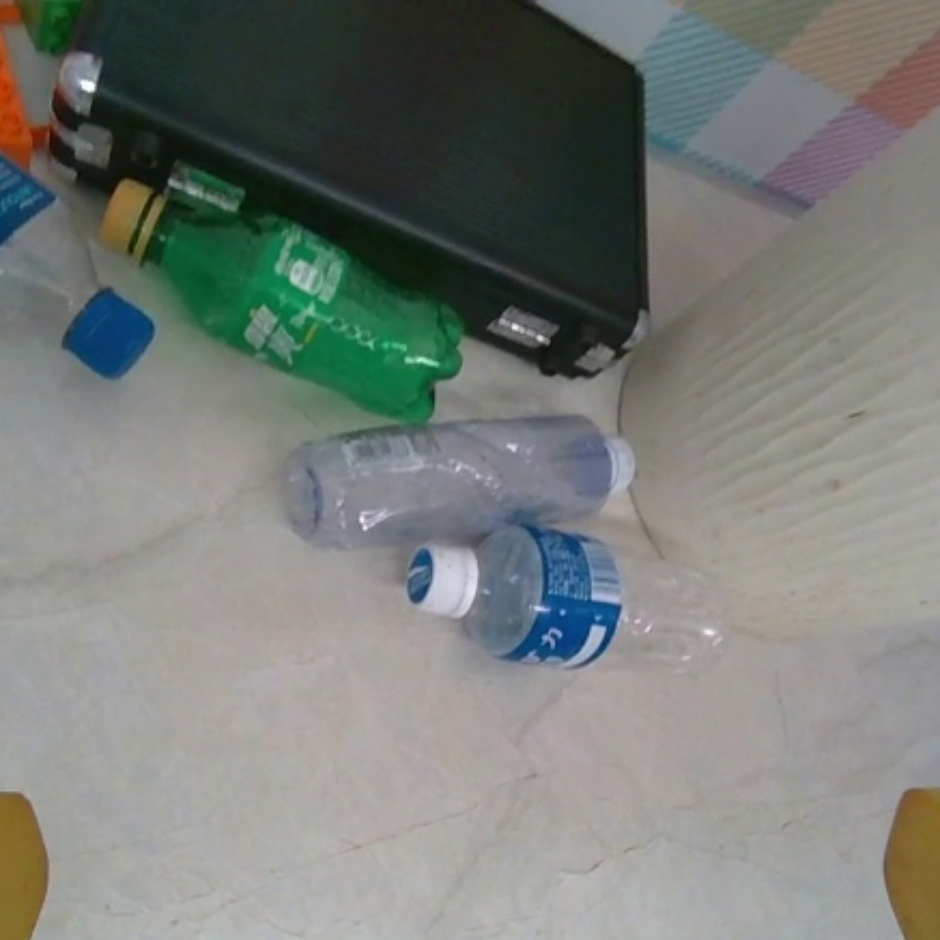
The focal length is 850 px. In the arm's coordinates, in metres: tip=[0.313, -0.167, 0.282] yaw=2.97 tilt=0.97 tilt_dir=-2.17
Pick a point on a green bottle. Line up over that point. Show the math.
Green bottle: at (308, 312)
Going straight down, the gripper lands at: (77, 863)
Offset right in the image ≈ 0.049 m
Offset up in the image ≈ 0.214 m
Image right, in the arm's axes = (cos(yaw), sin(yaw)) = (cos(2.97), sin(2.97)) = (-0.985, 0.171)
Image up, in the arm's axes = (-sin(yaw), cos(yaw)) = (-0.171, -0.985)
Move = offset right × image right + offset up × image up = 0.049 × (-0.985, 0.171) + 0.214 × (-0.171, -0.985) = (-0.085, -0.202) m
Target = tip + move = (0.313, -0.167) + (-0.085, -0.202) = (0.228, -0.369) m
Length of the move = √((-0.085)² + (-0.202)²) = 0.219 m
Lined up before moving (within 0.02 m)? 0.219 ≥ 0.02, so no
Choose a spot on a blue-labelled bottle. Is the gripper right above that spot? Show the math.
Blue-labelled bottle: at (556, 605)
Going straight down, the gripper lands at: (77, 863)
Offset right in the image ≈ 0.167 m
Offset up in the image ≈ 0.103 m
Image right, in the arm's axes = (cos(yaw), sin(yaw)) = (cos(2.97), sin(2.97)) = (-0.985, 0.171)
Image up, in the arm's axes = (-sin(yaw), cos(yaw)) = (-0.171, -0.985)
Move = offset right × image right + offset up × image up = 0.167 × (-0.985, 0.171) + 0.103 × (-0.171, -0.985) = (-0.182, -0.073) m
Target = tip + move = (0.313, -0.167) + (-0.182, -0.073) = (0.131, -0.240) m
Length of the move = √((-0.182)² + (-0.073)²) = 0.196 m
Lined up (within 0.02 m)? 0.196 ≥ 0.02, so no
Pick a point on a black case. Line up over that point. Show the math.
Black case: at (364, 130)
Going straight down, the gripper lands at: (77, 863)
Offset right in the image ≈ 0.064 m
Offset up in the image ≈ 0.312 m
Image right, in the arm's axes = (cos(yaw), sin(yaw)) = (cos(2.97), sin(2.97)) = (-0.985, 0.171)
Image up, in the arm's axes = (-sin(yaw), cos(yaw)) = (-0.171, -0.985)
Move = offset right × image right + offset up × image up = 0.064 × (-0.985, 0.171) + 0.312 × (-0.171, -0.985) = (-0.116, -0.296) m
Target = tip + move = (0.313, -0.167) + (-0.116, -0.296) = (0.197, -0.463) m
Length of the move = √((-0.116)² + (-0.296)²) = 0.318 m
Lined up before moving (within 0.02 m)? 0.318 ≥ 0.02, so no
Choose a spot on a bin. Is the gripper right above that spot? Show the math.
Bin: at (814, 431)
Going straight down, the gripper lands at: (77, 863)
Offset right in the image ≈ 0.260 m
Offset up in the image ≈ 0.178 m
Image right, in the arm's axes = (cos(yaw), sin(yaw)) = (cos(2.97), sin(2.97)) = (-0.985, 0.171)
Image up, in the arm's axes = (-sin(yaw), cos(yaw)) = (-0.171, -0.985)
Move = offset right × image right + offset up × image up = 0.260 × (-0.985, 0.171) + 0.178 × (-0.171, -0.985) = (-0.287, -0.131) m
Target = tip + move = (0.313, -0.167) + (-0.287, -0.131) = (0.026, -0.298) m
Length of the move = √((-0.287)² + (-0.131)²) = 0.315 m
Lined up (within 0.02 m)? 0.315 ≥ 0.02, so no
